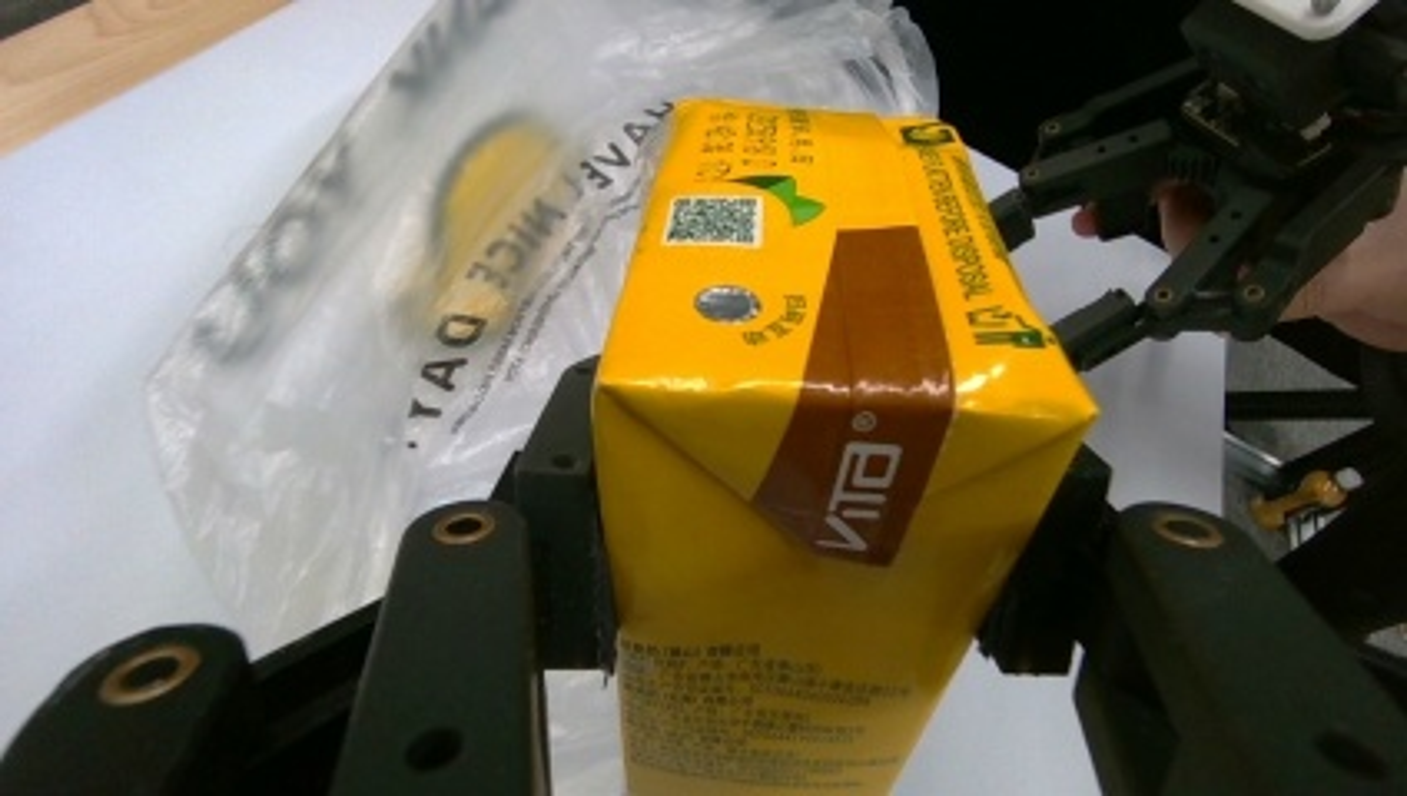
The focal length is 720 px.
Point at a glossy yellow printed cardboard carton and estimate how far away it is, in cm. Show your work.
Position in the image: (841, 406)
Edge pixels: (598, 447), (1076, 447)
Size in the image = 1076 - 598 = 478 px
True size ≈ 4.4 cm
Distance from the camera = focal length * true size / size in the image = 720 * 4.4 / 478 = 6.6 cm
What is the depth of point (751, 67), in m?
0.348
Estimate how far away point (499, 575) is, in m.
0.066
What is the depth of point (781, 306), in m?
0.071
